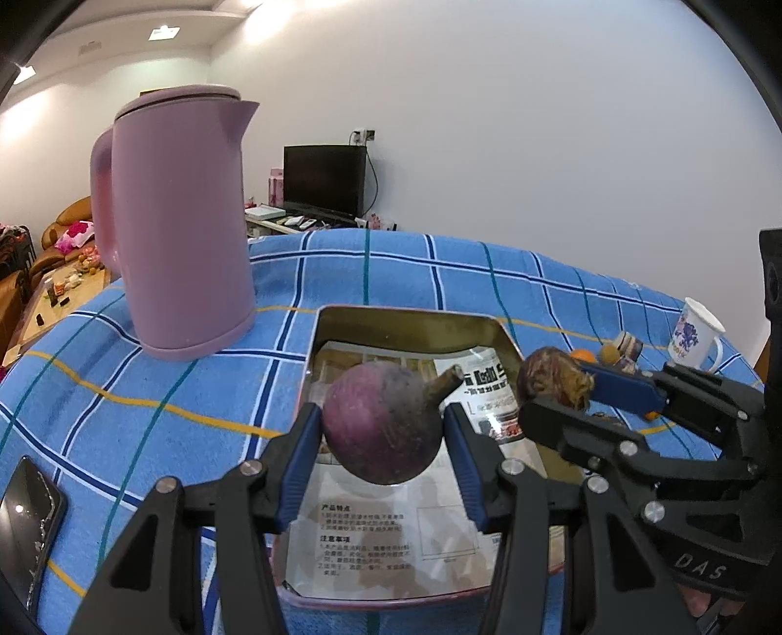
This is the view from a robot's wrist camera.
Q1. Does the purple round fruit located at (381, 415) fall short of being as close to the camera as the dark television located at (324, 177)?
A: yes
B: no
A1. B

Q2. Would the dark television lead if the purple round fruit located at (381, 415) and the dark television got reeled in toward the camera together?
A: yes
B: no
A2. B

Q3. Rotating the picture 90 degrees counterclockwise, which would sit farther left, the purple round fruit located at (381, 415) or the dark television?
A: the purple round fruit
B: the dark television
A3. B

